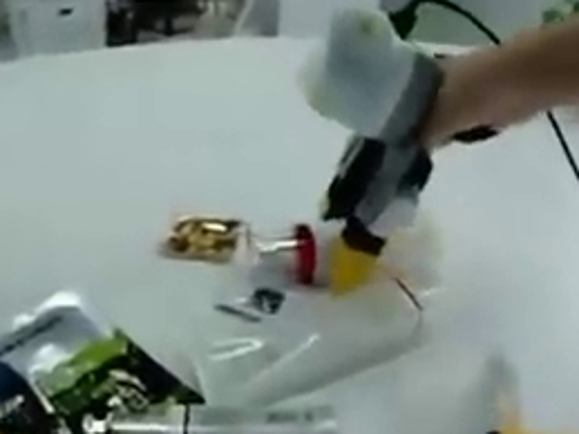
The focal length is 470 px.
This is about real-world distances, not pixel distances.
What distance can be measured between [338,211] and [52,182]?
12.88 inches

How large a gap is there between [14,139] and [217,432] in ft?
1.771

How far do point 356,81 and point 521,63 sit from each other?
0.348 feet

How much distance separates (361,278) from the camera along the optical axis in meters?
0.354

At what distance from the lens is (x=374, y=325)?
0.342 metres

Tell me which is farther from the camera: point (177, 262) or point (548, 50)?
point (177, 262)

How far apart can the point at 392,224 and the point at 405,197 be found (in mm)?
22

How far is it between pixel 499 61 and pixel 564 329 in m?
0.229

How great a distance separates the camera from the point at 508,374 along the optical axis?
304 mm

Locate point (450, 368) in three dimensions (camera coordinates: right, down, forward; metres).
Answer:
(0.114, 0.106, 0.310)

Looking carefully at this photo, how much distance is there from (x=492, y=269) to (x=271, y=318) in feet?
0.704

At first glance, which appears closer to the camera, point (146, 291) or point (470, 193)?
point (146, 291)

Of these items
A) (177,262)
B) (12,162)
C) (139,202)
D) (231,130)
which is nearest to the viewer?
(177,262)

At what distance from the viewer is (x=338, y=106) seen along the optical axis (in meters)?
0.291

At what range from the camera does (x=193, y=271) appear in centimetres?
38.0

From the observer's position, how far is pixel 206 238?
1.374 ft

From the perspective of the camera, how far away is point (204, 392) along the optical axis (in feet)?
0.910

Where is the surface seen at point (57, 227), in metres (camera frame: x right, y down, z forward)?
(-0.222, 0.009, 0.415)

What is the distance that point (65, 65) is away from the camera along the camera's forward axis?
0.911 meters

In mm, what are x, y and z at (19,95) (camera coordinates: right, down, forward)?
(-488, -224, 741)

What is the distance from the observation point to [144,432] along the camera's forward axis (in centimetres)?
22.4

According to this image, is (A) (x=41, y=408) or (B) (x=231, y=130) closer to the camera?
(A) (x=41, y=408)

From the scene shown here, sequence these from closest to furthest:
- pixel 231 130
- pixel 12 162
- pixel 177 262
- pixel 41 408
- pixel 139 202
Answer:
1. pixel 41 408
2. pixel 177 262
3. pixel 139 202
4. pixel 12 162
5. pixel 231 130
